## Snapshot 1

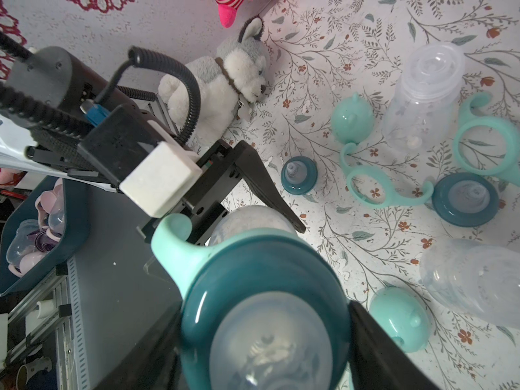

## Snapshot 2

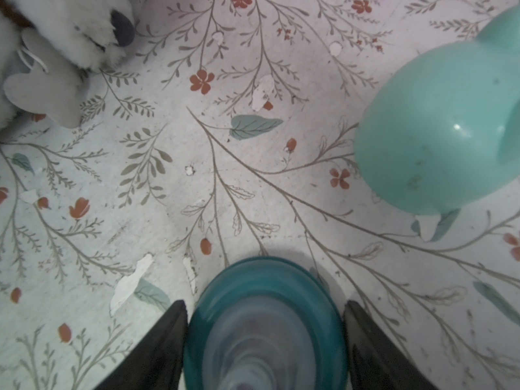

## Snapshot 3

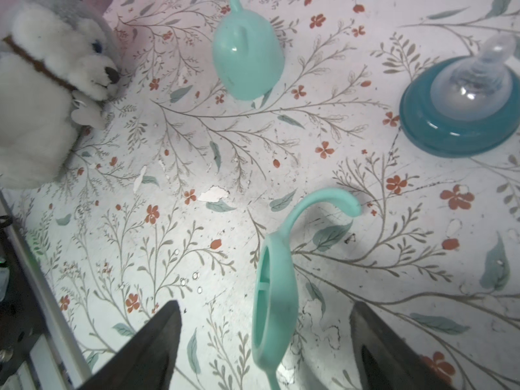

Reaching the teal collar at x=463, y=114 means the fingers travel 5 inches to the right, 3 inches up and 3 inches forward.
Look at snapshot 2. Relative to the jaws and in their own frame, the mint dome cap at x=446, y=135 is 3 inches to the right, 3 inches up and 1 inch forward.
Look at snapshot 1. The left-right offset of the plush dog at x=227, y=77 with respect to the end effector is 3 inches to the left.
